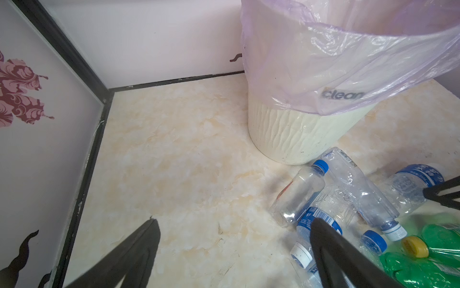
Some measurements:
Imagine arms parked at each side of the frame. Which arm, right or left, would need to stretch less to reach the bag at pixel (333, 55)?

right

Someone facing the camera is told to glance toward the bag at pixel (333, 55). With 12 o'clock straight ahead, should they glance nearer 9 o'clock or 3 o'clock?

9 o'clock

When the gripper slides sideways to push the yellow cap at pixel (416, 248), which side of the gripper trails, right or left, from the camera's view?

left

